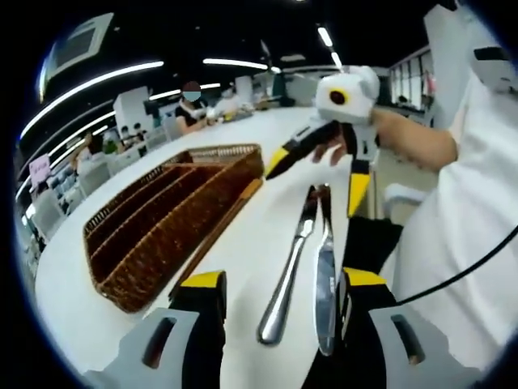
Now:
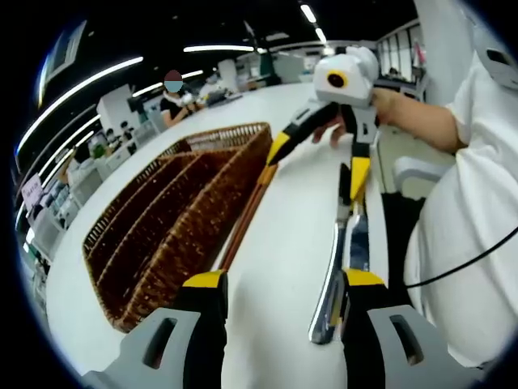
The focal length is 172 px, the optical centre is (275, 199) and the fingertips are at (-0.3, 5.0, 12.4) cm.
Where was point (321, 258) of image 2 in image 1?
[275, 268]
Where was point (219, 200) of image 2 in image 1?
[201, 207]
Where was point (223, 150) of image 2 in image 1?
[215, 165]
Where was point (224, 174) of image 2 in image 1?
[207, 186]
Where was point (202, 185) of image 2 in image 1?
[190, 193]
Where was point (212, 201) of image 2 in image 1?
[194, 206]
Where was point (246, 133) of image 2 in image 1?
[240, 152]
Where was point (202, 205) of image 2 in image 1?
[186, 208]
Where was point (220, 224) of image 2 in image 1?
[199, 227]
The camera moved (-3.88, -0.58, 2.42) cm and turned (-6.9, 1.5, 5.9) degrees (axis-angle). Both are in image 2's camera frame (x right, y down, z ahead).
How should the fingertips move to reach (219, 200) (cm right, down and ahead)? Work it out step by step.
Match in image 1: (201, 207)
Lens distortion: too large to triangulate
Estimated depth ≈ 17.3 cm
Right of the camera ≈ -5.8 cm
Down from the camera ≈ 0.1 cm
Offset = (right, down, depth) − fingertips = (-5.8, 0.1, 17.3) − (-0.3, 5.0, 12.4) = (-5.5, -4.9, 4.9) cm
Is that point where the fingertips would close? no
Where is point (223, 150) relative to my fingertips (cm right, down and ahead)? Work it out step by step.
Match in image 1: (215, 165)
Lens distortion: too large to triangulate
Estimated depth ≈ 23.3 cm
Right of the camera ≈ -7.4 cm
Down from the camera ≈ -7.1 cm
Offset = (right, down, depth) − fingertips = (-7.4, -7.1, 23.3) − (-0.3, 5.0, 12.4) = (-7.1, -12.1, 10.9) cm
Is that point where the fingertips would close? no
